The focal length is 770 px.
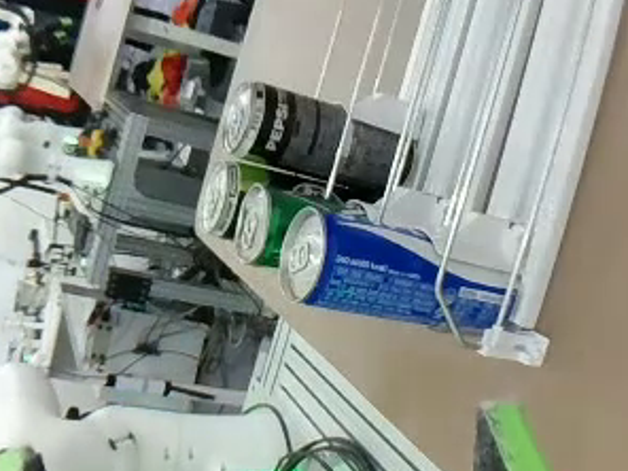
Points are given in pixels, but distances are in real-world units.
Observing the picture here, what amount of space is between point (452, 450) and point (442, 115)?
240mm

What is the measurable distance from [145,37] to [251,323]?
3.969 ft

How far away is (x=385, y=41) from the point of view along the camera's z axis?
2.186 ft

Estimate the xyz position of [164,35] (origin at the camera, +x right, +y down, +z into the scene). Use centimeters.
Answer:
(-49.8, -66.7, 248.1)

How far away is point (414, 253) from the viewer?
0.410 meters

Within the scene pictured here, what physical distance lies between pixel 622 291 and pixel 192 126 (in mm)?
2625

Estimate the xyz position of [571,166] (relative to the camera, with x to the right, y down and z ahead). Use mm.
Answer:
(148, -40, 426)

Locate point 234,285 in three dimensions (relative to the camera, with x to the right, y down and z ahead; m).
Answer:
(-0.299, 0.188, 2.891)

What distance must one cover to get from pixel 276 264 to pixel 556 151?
0.181m

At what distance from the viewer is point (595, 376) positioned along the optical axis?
0.388 m

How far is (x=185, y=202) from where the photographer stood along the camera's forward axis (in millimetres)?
2899

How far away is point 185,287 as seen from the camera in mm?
2779

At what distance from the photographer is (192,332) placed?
11.530 ft

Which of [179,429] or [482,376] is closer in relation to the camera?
[482,376]

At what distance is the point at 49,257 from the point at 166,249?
1.518ft

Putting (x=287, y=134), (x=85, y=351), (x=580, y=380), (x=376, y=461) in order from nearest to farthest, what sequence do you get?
(x=580, y=380), (x=287, y=134), (x=376, y=461), (x=85, y=351)

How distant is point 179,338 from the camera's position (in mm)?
3492

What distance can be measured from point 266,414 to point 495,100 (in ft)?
2.140

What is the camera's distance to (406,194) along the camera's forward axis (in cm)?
51.5

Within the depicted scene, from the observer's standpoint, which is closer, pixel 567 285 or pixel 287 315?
pixel 567 285

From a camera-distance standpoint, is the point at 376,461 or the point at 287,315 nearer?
the point at 287,315

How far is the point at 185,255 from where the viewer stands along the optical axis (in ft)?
9.940

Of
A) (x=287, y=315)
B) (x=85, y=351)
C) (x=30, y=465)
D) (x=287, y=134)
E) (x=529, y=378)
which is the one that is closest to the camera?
(x=30, y=465)
